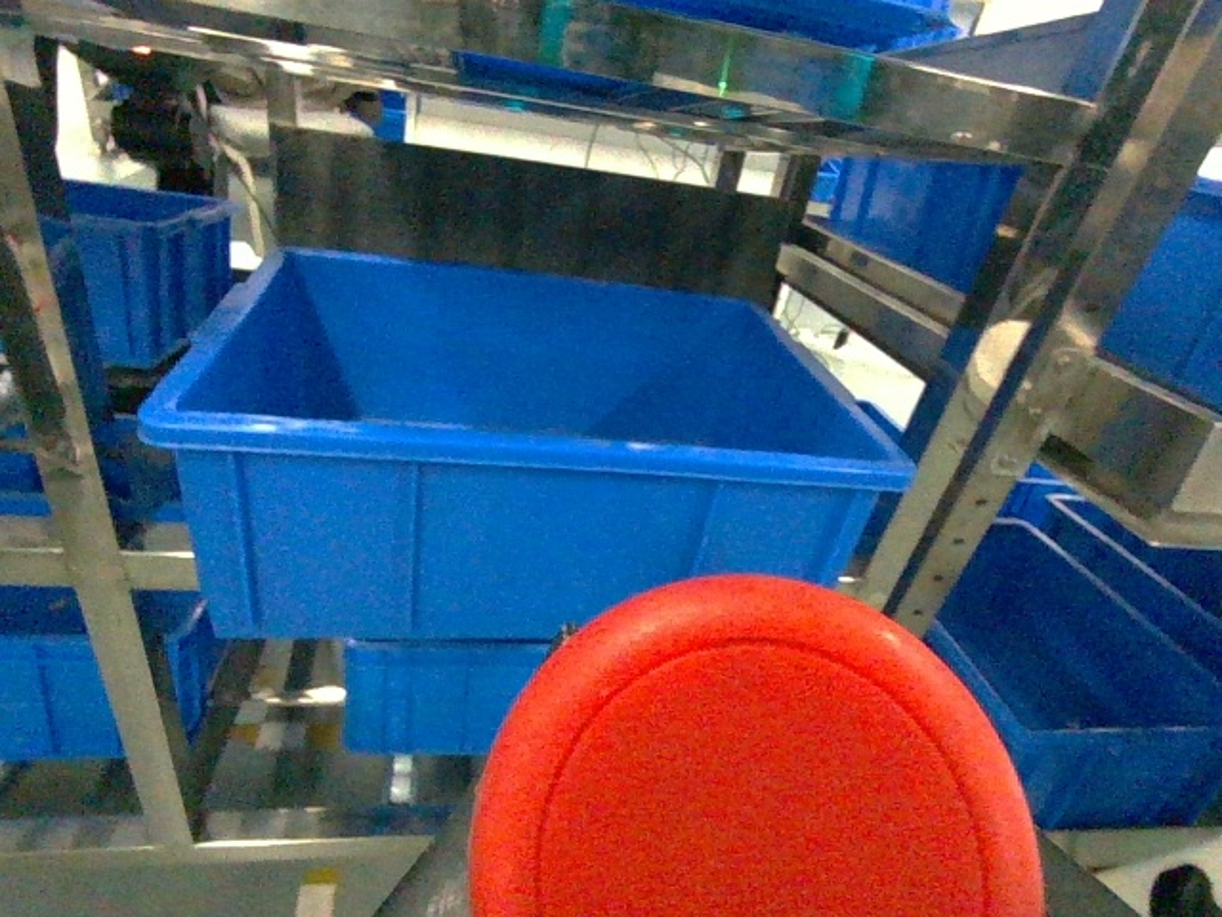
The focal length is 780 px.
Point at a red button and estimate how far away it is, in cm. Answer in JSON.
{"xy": [755, 753], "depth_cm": 7.2}
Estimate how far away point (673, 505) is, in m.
0.478
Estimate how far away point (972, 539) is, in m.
0.680
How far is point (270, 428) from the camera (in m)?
0.415
